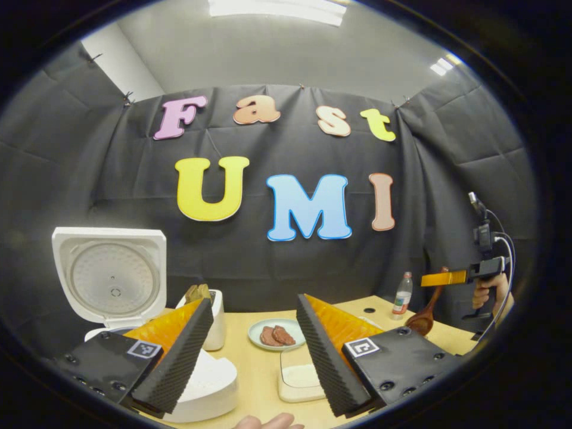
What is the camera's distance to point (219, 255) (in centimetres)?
76.3

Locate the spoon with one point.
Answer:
(426, 310)

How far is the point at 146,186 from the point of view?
73.5 centimetres

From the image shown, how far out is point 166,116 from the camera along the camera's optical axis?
0.82 metres

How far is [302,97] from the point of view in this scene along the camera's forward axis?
968 mm

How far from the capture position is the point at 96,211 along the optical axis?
638mm

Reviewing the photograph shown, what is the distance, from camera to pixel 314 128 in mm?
925

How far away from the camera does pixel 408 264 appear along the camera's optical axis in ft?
2.68

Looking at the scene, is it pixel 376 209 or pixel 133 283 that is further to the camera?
pixel 376 209

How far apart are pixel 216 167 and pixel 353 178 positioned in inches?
25.99

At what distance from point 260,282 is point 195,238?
35.8 centimetres

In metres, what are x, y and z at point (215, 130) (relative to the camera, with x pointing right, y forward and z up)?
(-0.347, 0.853, 0.506)

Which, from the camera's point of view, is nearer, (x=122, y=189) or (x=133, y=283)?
(x=133, y=283)

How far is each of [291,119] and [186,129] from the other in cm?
57.3

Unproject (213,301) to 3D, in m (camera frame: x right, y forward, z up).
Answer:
(-0.244, 0.568, -0.348)

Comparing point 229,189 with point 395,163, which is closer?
point 229,189

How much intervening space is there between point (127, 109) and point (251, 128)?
96.1cm

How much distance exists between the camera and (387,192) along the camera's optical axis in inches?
35.46
